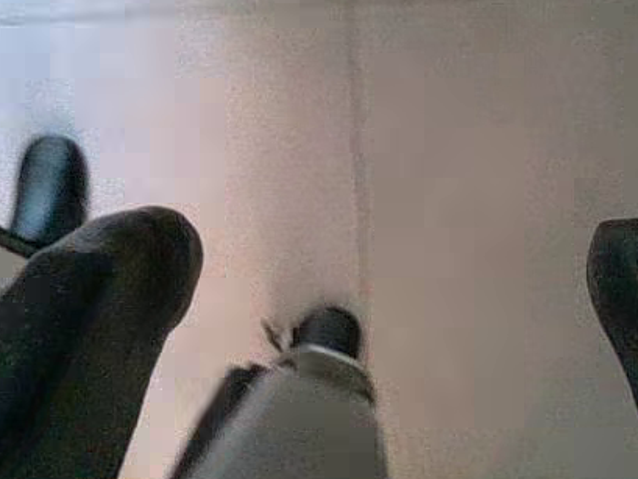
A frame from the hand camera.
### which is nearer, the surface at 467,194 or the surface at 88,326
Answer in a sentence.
The nearer one is the surface at 88,326.

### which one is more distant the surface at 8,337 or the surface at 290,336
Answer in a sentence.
I'd go with the surface at 290,336.

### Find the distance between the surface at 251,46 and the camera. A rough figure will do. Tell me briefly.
Looks like 23 inches.

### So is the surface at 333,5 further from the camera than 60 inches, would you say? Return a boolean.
false

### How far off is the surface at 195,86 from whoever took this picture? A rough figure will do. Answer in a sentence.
It's roughly 24 inches from the lens.

